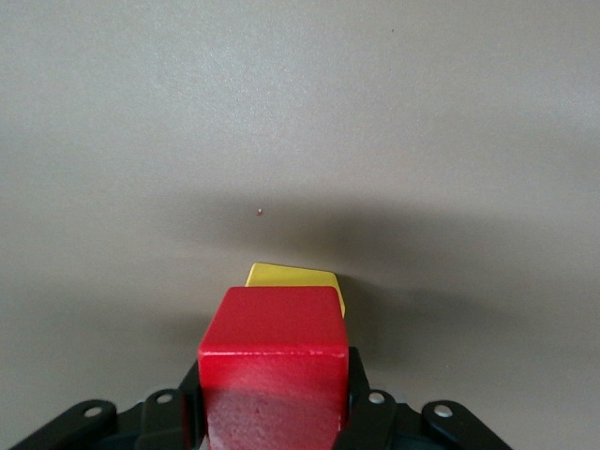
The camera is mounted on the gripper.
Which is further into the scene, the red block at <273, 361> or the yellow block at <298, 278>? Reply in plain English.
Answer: The more distant is the yellow block.
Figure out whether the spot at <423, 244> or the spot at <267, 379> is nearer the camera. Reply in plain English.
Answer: The spot at <267, 379> is closest.
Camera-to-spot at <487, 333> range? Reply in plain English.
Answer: The camera is 22.9 cm from the spot at <487, 333>.
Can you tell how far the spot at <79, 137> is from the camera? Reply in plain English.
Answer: 19.7 cm, roughly.
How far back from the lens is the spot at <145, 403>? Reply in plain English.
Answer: Close to 11.3 cm.
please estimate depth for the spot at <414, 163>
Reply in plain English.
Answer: About 20.5 cm from the camera.
